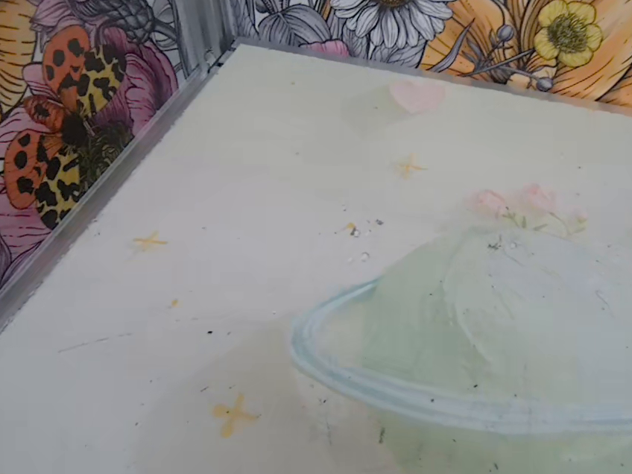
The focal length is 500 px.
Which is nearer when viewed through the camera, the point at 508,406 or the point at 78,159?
the point at 508,406

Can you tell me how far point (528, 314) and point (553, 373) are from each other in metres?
0.04

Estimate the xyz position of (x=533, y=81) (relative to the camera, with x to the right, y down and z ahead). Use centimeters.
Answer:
(22.0, -14.7, 48.6)

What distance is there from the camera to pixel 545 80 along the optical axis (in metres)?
0.48

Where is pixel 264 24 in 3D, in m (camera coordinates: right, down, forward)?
(-0.053, -0.215, 0.555)

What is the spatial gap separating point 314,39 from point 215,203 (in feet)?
0.82

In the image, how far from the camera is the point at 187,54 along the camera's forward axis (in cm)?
55.6

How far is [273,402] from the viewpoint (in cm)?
28.1

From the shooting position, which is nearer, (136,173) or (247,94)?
(136,173)

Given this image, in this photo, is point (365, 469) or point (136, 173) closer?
point (365, 469)

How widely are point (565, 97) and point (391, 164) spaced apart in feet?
0.72

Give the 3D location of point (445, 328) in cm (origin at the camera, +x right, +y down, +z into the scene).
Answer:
(8.0, 5.2, 30.2)

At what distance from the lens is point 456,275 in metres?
0.33

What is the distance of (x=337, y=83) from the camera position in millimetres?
477

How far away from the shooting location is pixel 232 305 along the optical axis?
324mm

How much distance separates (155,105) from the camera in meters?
0.53

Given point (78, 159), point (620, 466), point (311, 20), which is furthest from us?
point (311, 20)

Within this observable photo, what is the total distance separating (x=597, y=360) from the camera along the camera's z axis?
0.28 meters

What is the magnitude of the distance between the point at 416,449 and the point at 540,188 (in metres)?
0.22

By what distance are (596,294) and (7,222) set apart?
417 millimetres

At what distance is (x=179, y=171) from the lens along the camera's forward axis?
1.341 ft

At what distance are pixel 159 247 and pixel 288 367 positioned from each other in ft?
0.42

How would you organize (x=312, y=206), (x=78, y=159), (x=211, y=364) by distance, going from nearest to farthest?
(x=211, y=364) → (x=312, y=206) → (x=78, y=159)
